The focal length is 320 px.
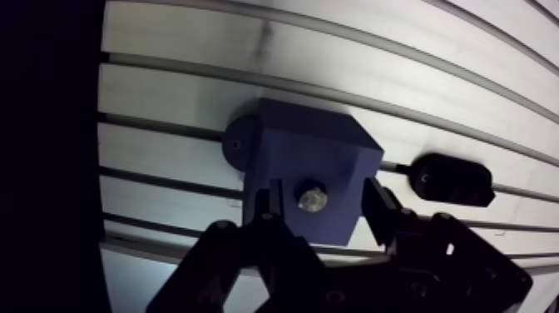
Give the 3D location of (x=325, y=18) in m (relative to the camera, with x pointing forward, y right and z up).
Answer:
(0.213, 0.042, 0.102)

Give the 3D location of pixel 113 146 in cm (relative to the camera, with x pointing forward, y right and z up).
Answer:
(24.7, -13.0, 1.1)

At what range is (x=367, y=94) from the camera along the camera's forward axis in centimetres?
23.9

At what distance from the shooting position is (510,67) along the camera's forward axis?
0.756ft

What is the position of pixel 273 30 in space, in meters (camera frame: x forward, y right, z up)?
(0.216, 0.004, 0.093)

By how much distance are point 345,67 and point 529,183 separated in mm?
284

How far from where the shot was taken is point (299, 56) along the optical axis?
0.738ft

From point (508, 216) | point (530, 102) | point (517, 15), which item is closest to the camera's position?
point (517, 15)

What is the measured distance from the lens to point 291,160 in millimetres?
182

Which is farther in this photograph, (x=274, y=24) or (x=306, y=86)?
(x=306, y=86)

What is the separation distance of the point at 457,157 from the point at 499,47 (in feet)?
0.377

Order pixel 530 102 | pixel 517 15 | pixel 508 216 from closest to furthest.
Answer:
pixel 517 15 < pixel 530 102 < pixel 508 216

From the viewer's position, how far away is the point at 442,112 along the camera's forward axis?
0.248 metres

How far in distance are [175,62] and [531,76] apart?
13.40 inches

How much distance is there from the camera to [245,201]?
0.209 m

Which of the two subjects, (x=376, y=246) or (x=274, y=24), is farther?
(x=376, y=246)

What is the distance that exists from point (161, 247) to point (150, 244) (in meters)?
0.012

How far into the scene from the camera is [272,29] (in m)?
0.216

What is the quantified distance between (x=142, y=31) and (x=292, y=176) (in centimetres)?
15.1

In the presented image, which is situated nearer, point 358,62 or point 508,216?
point 358,62

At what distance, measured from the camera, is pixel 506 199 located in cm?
29.7

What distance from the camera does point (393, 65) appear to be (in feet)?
0.755

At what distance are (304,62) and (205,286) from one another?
7.06 inches
